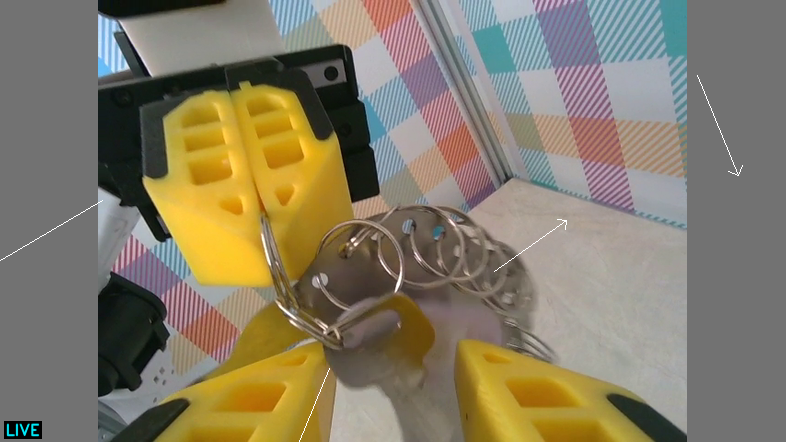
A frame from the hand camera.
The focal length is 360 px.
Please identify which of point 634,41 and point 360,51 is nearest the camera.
point 634,41
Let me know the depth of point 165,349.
412 millimetres
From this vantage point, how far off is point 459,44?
748 millimetres
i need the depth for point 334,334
87 millimetres
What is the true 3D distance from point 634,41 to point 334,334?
532 millimetres
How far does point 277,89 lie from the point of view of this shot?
113 millimetres
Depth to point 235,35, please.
133 millimetres
